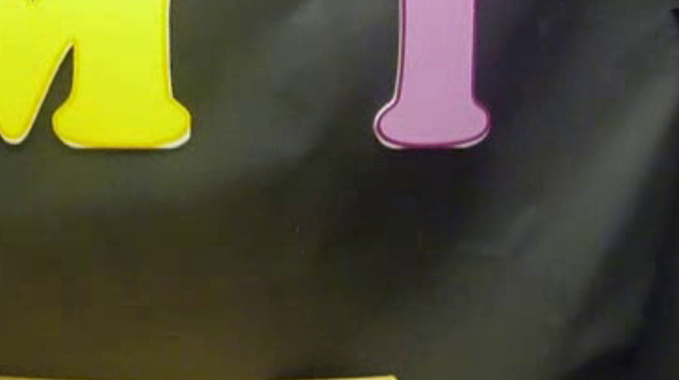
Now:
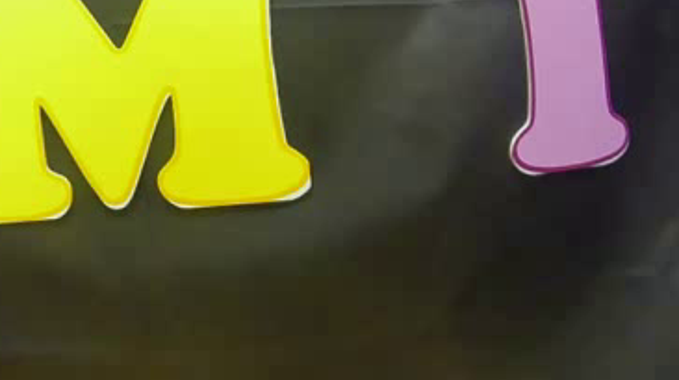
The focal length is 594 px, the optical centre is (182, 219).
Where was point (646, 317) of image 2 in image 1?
[499, 291]
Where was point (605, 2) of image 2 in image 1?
[483, 4]
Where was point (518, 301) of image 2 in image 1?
[373, 262]
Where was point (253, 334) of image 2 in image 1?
[123, 272]
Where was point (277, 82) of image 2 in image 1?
[170, 43]
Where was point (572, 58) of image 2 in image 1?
[443, 49]
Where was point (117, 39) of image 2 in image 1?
out of view
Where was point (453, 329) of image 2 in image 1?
[310, 282]
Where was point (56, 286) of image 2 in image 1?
out of view
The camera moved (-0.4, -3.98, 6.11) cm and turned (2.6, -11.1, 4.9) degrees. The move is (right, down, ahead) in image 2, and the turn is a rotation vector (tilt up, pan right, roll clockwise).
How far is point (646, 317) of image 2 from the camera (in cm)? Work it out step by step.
Same point in image 1: (499, 291)
Lens distortion: too large to triangulate
Depth ≈ 57.7 cm
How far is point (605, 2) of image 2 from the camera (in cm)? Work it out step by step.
Same point in image 1: (483, 4)
Lens distortion: too large to triangulate
Depth ≈ 49.7 cm
